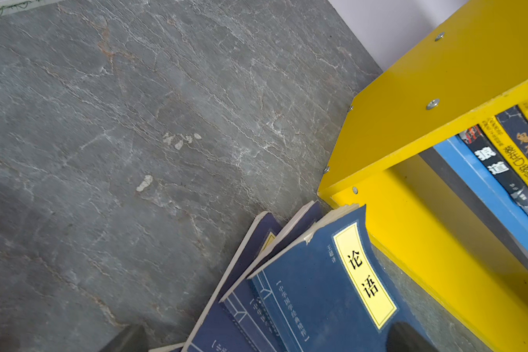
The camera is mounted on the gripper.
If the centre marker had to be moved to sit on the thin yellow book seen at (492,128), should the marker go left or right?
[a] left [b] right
[b] right
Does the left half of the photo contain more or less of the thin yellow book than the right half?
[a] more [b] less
[b] less
